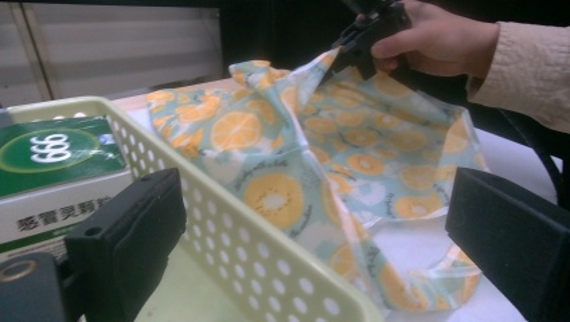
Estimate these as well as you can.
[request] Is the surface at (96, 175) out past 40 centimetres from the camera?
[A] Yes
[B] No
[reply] B
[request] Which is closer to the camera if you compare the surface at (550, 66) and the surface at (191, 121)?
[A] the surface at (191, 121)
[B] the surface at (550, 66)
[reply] B
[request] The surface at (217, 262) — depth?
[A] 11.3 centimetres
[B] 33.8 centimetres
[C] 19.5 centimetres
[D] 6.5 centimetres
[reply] C
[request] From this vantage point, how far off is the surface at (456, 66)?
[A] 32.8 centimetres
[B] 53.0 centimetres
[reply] A
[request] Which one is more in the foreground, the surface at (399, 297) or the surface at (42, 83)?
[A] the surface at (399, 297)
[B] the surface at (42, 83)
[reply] A
